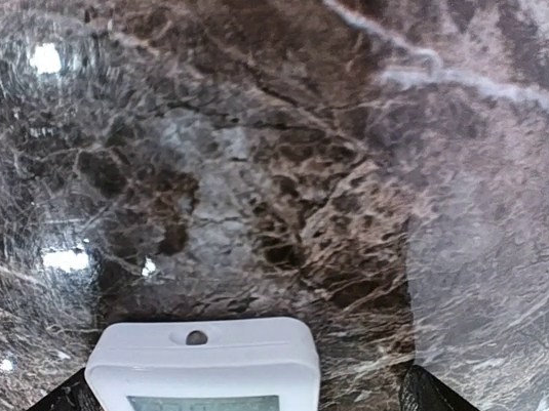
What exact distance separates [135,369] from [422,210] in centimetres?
7.2

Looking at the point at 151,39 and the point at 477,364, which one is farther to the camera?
the point at 477,364

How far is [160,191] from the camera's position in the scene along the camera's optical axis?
0.066 metres

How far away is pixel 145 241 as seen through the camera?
0.070m

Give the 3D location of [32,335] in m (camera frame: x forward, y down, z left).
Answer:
(0.081, 0.038, 0.071)

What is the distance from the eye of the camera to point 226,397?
70 millimetres

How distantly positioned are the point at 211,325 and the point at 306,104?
53 mm

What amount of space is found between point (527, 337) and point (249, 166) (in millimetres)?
114

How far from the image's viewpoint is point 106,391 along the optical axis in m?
0.068

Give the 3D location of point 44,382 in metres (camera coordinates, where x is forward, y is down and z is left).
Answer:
(0.091, 0.060, 0.077)

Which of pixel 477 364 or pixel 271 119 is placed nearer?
pixel 271 119

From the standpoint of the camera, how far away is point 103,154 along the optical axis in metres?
0.062

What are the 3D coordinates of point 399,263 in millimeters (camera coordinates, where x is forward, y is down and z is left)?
(77, 13, -29)

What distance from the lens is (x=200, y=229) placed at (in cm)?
7.0

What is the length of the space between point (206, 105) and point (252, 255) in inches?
1.28

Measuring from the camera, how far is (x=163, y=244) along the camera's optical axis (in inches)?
2.80

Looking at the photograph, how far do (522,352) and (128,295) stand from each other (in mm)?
134

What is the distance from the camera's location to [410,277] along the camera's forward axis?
0.260 feet

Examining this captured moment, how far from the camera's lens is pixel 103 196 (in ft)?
0.215
